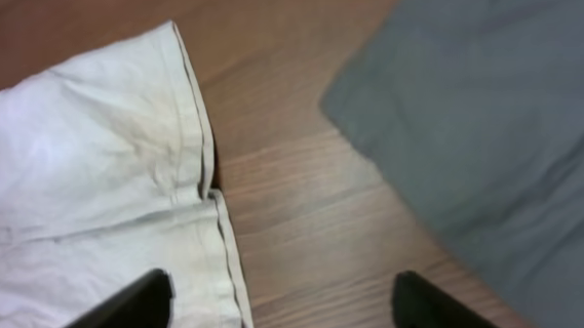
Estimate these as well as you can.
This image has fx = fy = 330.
Could you tell me how far apart the spot at <1, 37> and the spot at <109, 81> really are? [centimetres] 24.9 centimetres
What's the depth of the spot at <283, 72> in this frame? [centimetres] 39.7 centimetres
Could you estimate how far the spot at <109, 81> is from the camera? [centimetres] 46.5 centimetres
distance the spot at <283, 72> and the spot at <480, 13>
[centimetres] 21.3 centimetres
Which of the two, the spot at <1, 37> or the spot at <272, 221>, is further from the camera? The spot at <1, 37>
Length of the straight line joining the spot at <472, 286> and the spot at <272, 221>? [centimetres] 21.1 centimetres
Depth to the spot at <131, 26>, please. [centimetres] 46.5 centimetres
Estimate the camera's range to the spot at <480, 13>. [centimetres] 34.0 centimetres
